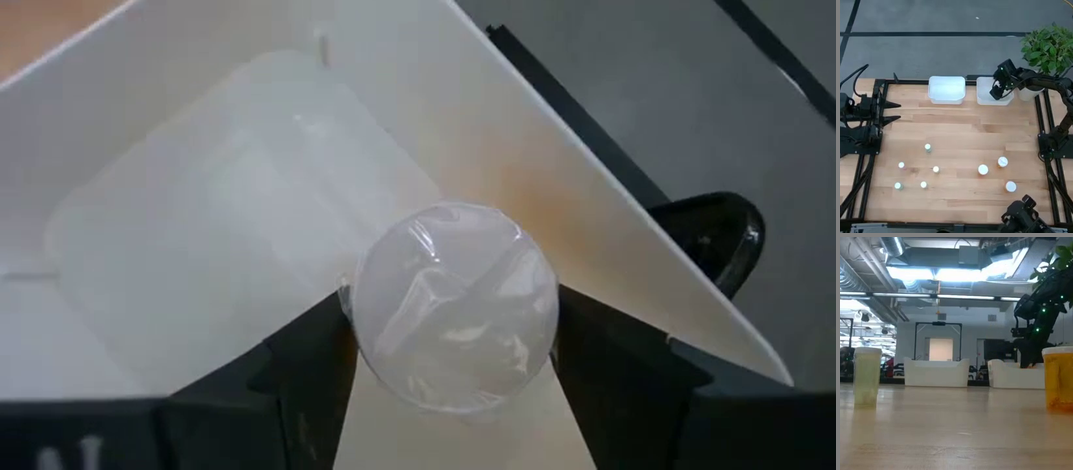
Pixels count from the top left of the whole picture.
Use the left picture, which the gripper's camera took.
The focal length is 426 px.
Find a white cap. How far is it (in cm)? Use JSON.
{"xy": [456, 342], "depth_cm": 8.8}
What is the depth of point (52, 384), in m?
0.145
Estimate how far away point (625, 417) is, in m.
0.072
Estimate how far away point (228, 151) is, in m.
0.162
